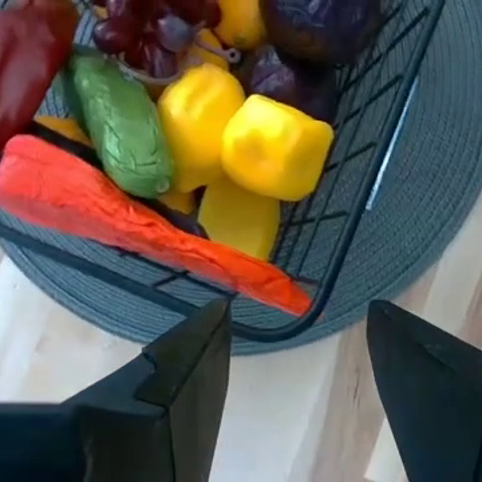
1. State the gripper-frame displacement from the fingertips to the orange carrot near (133, 220). Report lengths in millimeters. Digits only. Count right and up and forward as positive.
(-64, 6, 68)
2. what is distance of the green cucumber near (126, 123) to the camera
Report lengths in millimeters. Digits only.
175
3. left shift needed to align gripper with the green cucumber near (126, 123)? Return a boolean.
true
4. If the end effector should aim straight at the purple plum near (320, 20), what in-plane move is needed? Report lengths in millimeters. Digits only. Use signs: + is right and up.
(14, 85)
5. In gripper coordinates, how is the red chili near (2, 82) offset from the fingertips? Report lengths in millimeters. Digits only. Count right and up and forward as positive.
(-122, 58, 95)
6. Up-down offset from the TCP line to the green cucumber near (126, 123), per the wrist camera? Report lengths in millimeters. Digits only. Count up as positive.
42
